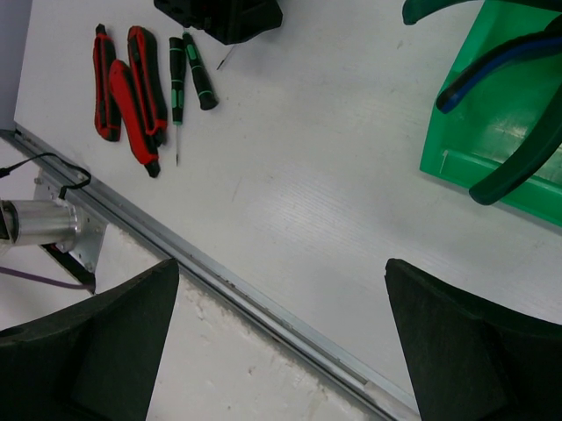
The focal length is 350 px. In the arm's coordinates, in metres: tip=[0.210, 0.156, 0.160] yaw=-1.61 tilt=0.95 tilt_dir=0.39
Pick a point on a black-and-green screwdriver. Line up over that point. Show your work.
Black-and-green screwdriver: at (178, 60)
Where the gripper would land: (384, 237)
Offset right in the image ≈ -0.226 m
Offset up in the image ≈ 0.197 m
Image right, in the arm's axes = (cos(yaw), sin(yaw)) = (cos(-1.61), sin(-1.61)) = (-0.039, -0.999)
Image up, in the arm's axes = (-sin(yaw), cos(yaw)) = (0.999, -0.039)
Move = offset right · image right + offset up · image up = -0.226 · (-0.039, -0.999) + 0.197 · (0.999, -0.039) = (0.206, 0.218) m
Goal = tip + move = (0.210, 0.156) + (0.206, 0.218) = (0.416, 0.374) m
Distance to move = √(0.206² + 0.218²) = 0.300 m
Already lined up (within 0.02 m)? 0.300 ≥ 0.02, so no
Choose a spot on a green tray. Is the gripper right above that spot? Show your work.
Green tray: at (465, 158)
Where the gripper would land: (384, 237)
Offset right in the image ≈ 0.065 m
Offset up in the image ≈ 0.057 m
Image right, in the arm's axes = (cos(yaw), sin(yaw)) = (cos(-1.61), sin(-1.61)) = (-0.039, -0.999)
Image up, in the arm's axes = (-sin(yaw), cos(yaw)) = (0.999, -0.039)
Move = offset right · image right + offset up · image up = 0.065 · (-0.039, -0.999) + 0.057 · (0.999, -0.039) = (0.054, -0.067) m
Goal = tip + move = (0.210, 0.156) + (0.054, -0.067) = (0.264, 0.089) m
Distance to move = √(0.054² + (-0.067)²) = 0.086 m
Lined up (within 0.02 m)? 0.086 ≥ 0.02, so no
